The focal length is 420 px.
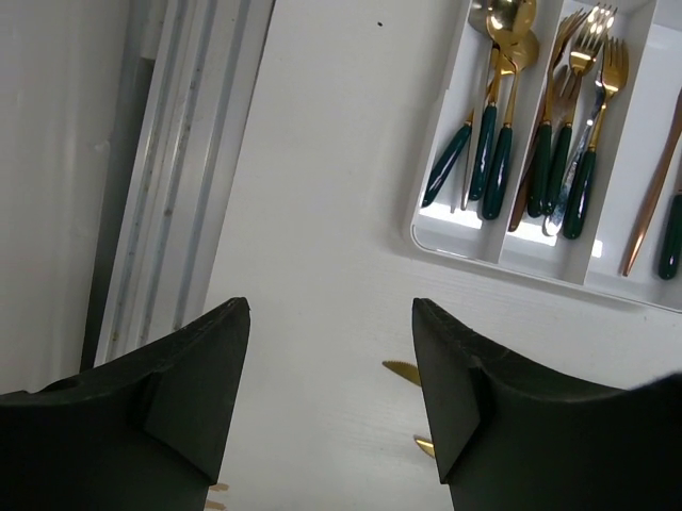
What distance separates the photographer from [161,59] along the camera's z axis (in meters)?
0.403

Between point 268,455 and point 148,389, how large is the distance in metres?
0.354

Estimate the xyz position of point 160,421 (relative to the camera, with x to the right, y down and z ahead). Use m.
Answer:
(-0.036, 0.032, 0.082)

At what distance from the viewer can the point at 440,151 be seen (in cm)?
38.0

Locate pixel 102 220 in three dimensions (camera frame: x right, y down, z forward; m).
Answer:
(-0.254, -0.043, 0.435)

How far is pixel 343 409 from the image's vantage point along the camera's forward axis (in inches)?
15.47

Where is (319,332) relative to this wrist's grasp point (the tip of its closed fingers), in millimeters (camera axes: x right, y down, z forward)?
(-17, 50, 239)

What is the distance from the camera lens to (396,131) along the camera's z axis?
383 mm

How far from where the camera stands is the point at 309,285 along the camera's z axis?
1.268 ft

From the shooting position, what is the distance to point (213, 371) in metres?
0.114

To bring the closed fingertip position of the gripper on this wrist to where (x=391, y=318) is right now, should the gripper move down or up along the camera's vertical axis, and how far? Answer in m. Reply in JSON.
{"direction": "down", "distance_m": 0.037}

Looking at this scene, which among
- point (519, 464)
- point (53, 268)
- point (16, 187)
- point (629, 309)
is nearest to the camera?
point (519, 464)

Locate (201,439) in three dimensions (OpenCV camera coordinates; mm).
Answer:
(-36, 45, 105)

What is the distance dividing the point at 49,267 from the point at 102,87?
18.0 cm

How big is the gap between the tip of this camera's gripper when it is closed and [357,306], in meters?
0.242

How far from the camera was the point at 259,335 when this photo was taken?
15.22 inches

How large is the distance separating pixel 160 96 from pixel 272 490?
1.304ft

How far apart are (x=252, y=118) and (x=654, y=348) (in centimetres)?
44.4

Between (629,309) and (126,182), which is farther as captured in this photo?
(126,182)

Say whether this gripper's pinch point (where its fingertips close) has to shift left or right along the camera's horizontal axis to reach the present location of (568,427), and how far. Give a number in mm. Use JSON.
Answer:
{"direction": "right", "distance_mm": 33}

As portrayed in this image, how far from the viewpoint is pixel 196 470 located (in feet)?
0.333

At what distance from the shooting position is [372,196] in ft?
1.262

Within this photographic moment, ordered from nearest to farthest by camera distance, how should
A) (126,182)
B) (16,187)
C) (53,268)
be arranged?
(16,187), (53,268), (126,182)

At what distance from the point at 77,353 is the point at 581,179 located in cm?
51.9

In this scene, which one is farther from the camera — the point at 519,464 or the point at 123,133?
the point at 123,133

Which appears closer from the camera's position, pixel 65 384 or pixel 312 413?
pixel 65 384

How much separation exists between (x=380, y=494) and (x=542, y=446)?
0.396m
